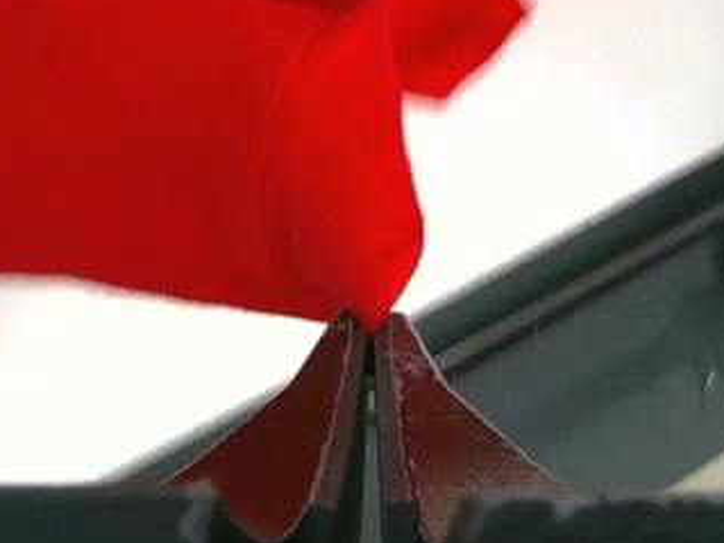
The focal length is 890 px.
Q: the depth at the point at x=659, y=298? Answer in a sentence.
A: In camera coordinates, the point at x=659, y=298 has a depth of 19 in.
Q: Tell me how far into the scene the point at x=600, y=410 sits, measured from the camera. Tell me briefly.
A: The point at x=600, y=410 sits 19 in from the camera.
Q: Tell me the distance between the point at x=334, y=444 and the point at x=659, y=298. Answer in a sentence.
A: The real-world distance between the point at x=334, y=444 and the point at x=659, y=298 is approximately 16 in.
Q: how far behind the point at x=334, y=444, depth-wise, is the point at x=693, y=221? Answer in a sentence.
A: The depth offset of the point at x=693, y=221 relative to the point at x=334, y=444 is 15 in.
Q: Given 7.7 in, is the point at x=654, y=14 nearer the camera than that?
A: No
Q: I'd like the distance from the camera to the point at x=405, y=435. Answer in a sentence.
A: From where the picture was taken, the point at x=405, y=435 is about 4 in away.
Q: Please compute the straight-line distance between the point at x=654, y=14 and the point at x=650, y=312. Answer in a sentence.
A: The vector from the point at x=654, y=14 to the point at x=650, y=312 has a length of 6 in.
